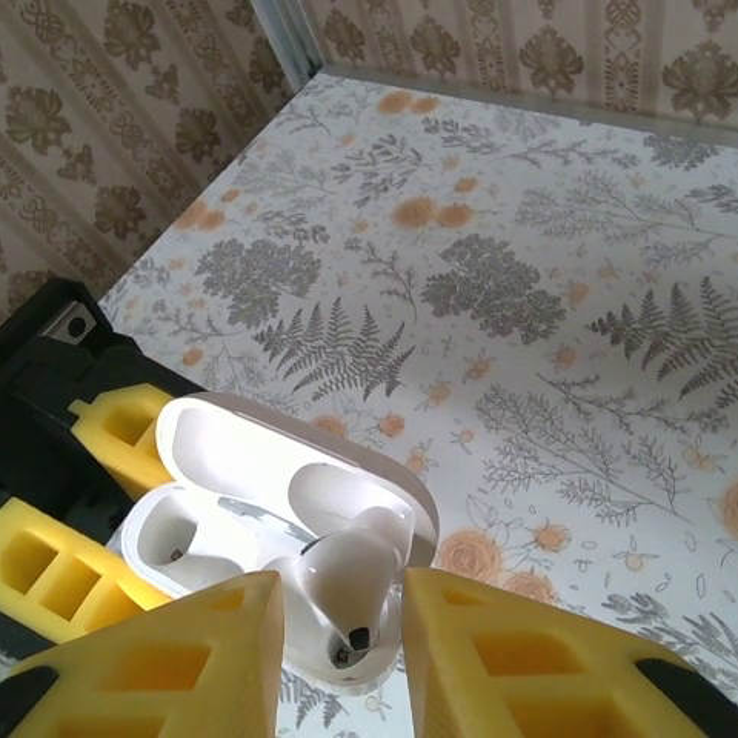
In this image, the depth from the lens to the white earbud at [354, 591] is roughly 9.7 centimetres.
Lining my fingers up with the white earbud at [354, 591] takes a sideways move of 0.2 centimetres right.
